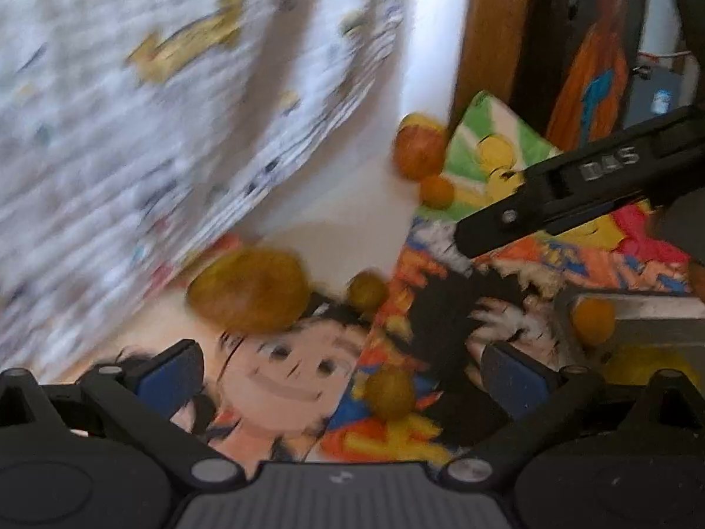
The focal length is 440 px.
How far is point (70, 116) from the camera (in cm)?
12.8
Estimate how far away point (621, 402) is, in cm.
7.4
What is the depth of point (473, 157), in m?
0.51
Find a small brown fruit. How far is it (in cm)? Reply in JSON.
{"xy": [389, 391], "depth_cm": 20.3}
